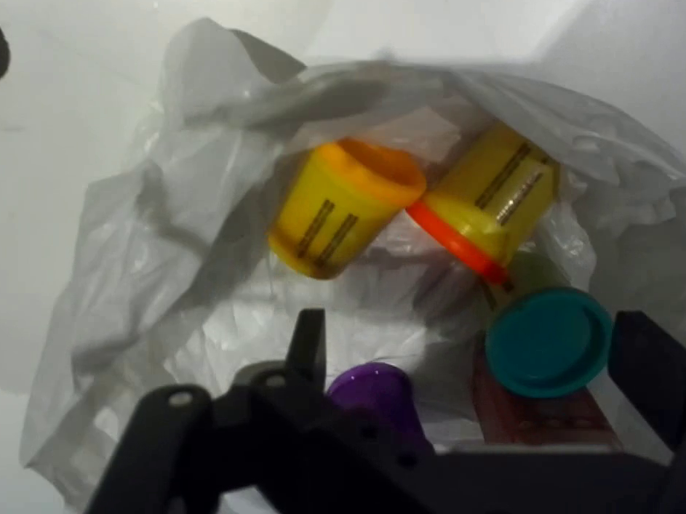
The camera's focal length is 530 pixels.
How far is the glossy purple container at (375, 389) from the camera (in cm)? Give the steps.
Actual size ≈ 4.9 cm
Edge pixels: (347, 370), (424, 430)
Size in pixels = √((424 − 347)² + (430 − 370)²) = 98 px
Distance = focal length × actual size / size in pixels = 530 × 4.9 / 98 = 26.5 cm
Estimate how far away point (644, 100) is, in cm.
22.9
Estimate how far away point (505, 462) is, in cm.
9.4
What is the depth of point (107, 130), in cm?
22.8
